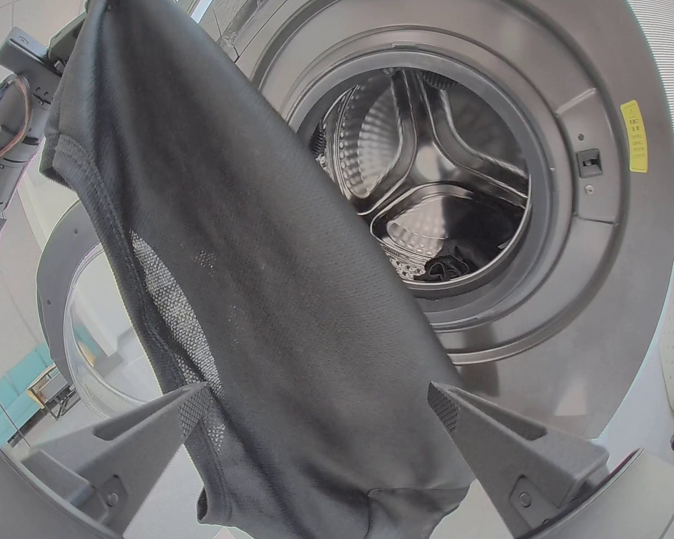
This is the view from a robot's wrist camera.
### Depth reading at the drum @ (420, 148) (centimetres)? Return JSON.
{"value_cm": 42.8}

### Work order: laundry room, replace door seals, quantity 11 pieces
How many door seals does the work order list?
11 pieces

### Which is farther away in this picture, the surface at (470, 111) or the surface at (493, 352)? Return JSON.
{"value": "surface at (470, 111)"}

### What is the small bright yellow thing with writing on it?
It is a sticker or label.

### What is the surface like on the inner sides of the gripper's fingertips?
They have a fine textured, grid-like pattern.

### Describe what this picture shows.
A gripper's two fingers are near a piece of dark fabric hanging in front of an open front-loading machine with a metal drum.

